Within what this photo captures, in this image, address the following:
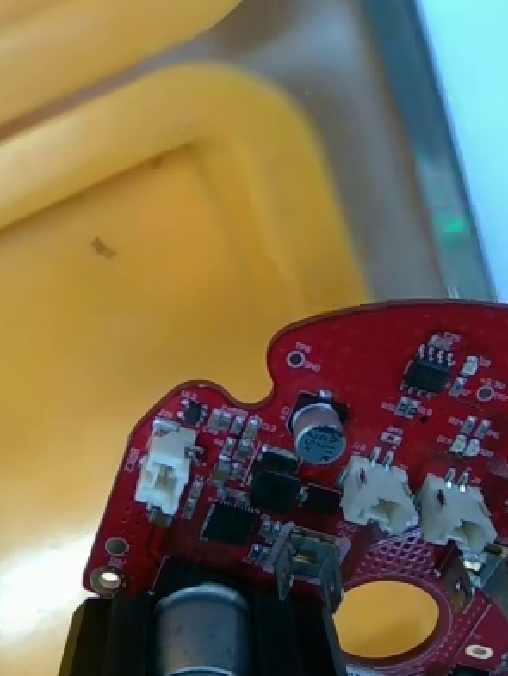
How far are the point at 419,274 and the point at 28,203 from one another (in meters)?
0.138

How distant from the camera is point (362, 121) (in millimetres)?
203

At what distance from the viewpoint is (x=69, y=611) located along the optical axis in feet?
0.833

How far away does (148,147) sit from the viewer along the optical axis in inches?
5.11

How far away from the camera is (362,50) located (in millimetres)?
194

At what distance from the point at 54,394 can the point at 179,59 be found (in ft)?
0.416

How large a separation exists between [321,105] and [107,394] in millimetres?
114

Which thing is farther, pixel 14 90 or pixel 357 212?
pixel 357 212

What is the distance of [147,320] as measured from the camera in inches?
8.44

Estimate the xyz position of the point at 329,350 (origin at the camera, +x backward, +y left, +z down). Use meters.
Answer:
(-0.096, -0.010, 0.002)

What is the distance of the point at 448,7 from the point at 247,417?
0.153 metres

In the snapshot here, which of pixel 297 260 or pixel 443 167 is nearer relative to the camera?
pixel 297 260

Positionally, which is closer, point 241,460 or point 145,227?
point 241,460

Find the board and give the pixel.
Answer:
[393,487]

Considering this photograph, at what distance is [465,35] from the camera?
7.77 inches

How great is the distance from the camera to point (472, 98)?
206 mm

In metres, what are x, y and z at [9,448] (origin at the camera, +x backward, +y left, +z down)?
(-0.222, 0.081, 0.037)

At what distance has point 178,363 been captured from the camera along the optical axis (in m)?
0.223
